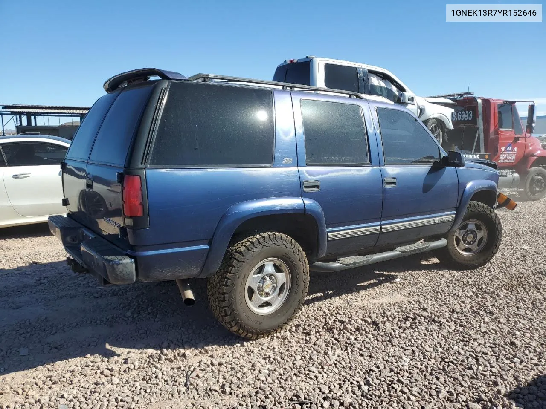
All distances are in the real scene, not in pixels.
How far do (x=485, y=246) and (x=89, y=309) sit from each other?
4.47 m

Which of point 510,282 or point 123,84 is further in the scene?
point 510,282

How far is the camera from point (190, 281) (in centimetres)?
399

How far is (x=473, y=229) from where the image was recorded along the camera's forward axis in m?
5.12

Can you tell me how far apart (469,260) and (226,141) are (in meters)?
3.59

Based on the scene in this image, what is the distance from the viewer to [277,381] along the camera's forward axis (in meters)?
2.73

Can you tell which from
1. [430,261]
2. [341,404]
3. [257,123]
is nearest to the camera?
[341,404]

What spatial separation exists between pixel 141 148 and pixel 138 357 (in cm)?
150

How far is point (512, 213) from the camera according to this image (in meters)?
9.31

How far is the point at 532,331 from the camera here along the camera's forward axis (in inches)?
135

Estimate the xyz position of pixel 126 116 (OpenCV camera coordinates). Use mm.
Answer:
(-1075, -648, 3064)

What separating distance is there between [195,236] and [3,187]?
4558 mm

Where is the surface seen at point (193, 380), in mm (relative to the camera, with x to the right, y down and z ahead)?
(-518, 1154, 2740)

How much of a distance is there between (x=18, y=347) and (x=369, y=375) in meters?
2.56

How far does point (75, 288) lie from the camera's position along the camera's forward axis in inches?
169

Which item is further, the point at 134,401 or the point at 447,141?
the point at 447,141

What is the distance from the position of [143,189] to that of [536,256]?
5.29 meters

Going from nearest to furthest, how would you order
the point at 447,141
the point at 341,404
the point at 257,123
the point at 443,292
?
the point at 341,404 < the point at 257,123 < the point at 443,292 < the point at 447,141

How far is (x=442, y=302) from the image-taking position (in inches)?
159

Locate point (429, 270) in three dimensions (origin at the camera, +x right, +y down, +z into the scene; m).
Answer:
(1.90, 0.80, 5.07)

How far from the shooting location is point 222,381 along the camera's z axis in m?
2.73

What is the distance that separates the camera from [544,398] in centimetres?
257

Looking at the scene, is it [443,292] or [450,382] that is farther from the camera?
[443,292]
